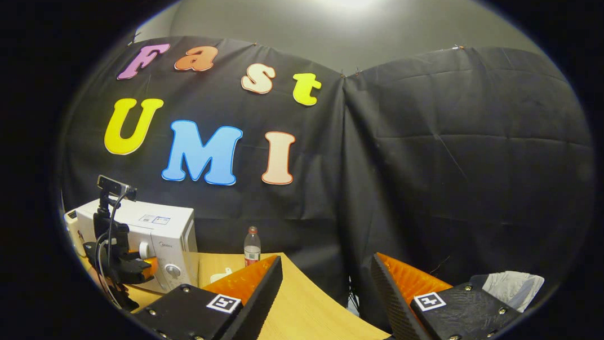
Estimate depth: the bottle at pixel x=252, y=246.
It's 58.2 cm away.
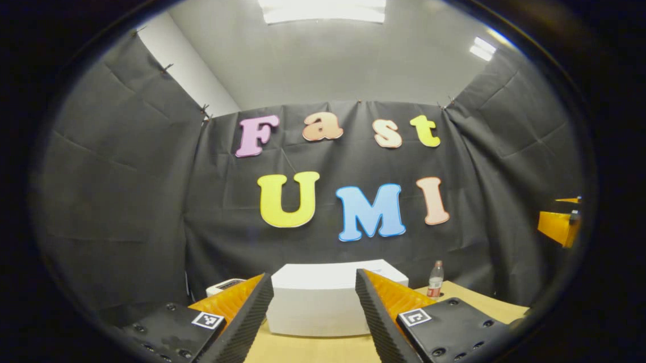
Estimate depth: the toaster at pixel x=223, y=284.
It's 56.4 cm away.
